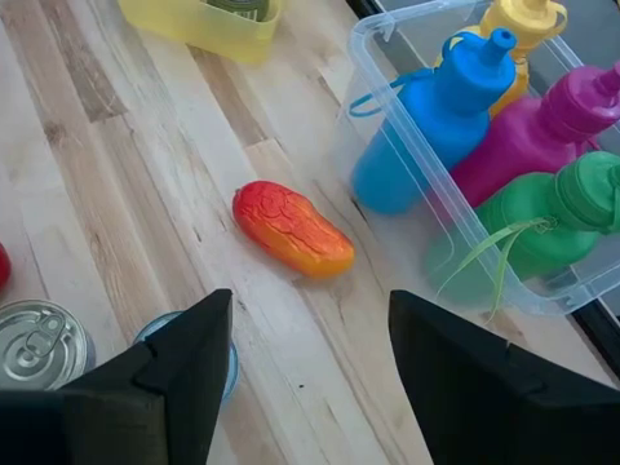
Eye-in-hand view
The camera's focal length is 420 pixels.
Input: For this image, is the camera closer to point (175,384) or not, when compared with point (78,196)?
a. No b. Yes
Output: b
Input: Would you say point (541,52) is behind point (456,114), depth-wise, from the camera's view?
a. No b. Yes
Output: b
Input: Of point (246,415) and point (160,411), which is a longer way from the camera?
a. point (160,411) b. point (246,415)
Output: b
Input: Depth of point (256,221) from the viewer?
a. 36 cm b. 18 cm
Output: a
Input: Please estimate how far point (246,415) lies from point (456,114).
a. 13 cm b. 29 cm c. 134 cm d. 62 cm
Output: b
